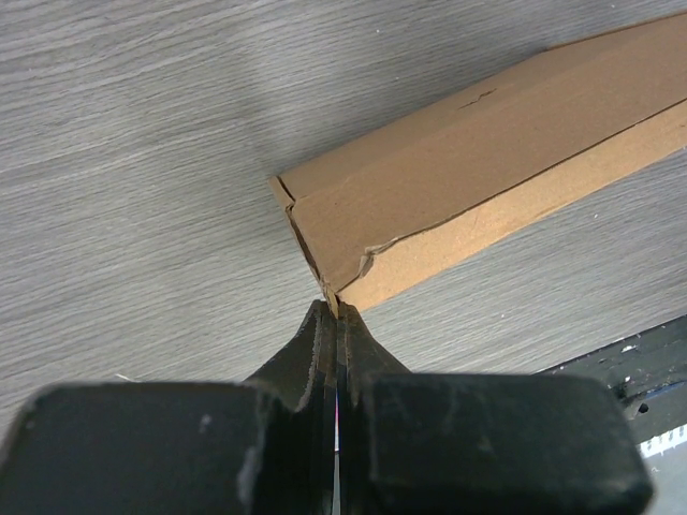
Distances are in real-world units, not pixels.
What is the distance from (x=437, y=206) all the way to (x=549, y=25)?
0.576 feet

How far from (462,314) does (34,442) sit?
0.903ft

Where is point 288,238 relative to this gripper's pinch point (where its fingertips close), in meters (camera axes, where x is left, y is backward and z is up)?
(0.029, -0.095, 0.030)

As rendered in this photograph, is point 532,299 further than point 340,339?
Yes

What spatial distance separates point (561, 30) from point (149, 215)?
0.257 m

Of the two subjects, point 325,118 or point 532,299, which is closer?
point 325,118

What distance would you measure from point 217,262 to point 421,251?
0.136 meters

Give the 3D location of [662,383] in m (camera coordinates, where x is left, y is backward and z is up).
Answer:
(-0.265, -0.346, -0.103)

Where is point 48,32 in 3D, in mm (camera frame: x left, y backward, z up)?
(136, -192, 105)

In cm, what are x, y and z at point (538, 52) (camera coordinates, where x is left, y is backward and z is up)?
(-11.4, -24.5, 12.2)

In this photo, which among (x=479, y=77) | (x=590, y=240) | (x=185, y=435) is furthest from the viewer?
(x=590, y=240)

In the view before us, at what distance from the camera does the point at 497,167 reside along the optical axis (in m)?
0.149

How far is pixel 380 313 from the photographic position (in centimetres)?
27.1

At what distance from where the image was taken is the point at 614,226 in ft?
0.958

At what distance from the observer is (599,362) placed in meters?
0.325

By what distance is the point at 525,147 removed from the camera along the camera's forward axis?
0.495 ft

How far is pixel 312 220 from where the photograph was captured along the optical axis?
0.147 m

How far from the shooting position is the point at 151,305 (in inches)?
9.35

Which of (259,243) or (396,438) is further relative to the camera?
(259,243)

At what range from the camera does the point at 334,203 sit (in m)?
0.150

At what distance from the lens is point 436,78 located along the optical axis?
236 mm

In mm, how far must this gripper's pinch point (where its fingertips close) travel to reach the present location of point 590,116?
117

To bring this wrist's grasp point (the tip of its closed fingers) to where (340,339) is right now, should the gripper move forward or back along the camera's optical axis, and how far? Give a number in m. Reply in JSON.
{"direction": "back", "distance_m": 0.043}

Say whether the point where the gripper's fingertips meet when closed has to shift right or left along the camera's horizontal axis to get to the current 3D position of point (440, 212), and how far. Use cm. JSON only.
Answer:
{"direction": "right", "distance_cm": 3.6}

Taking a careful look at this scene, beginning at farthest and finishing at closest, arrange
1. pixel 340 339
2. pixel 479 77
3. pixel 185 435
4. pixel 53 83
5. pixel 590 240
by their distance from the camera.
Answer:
pixel 590 240, pixel 479 77, pixel 53 83, pixel 340 339, pixel 185 435

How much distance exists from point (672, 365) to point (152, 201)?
408mm

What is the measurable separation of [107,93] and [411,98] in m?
0.157
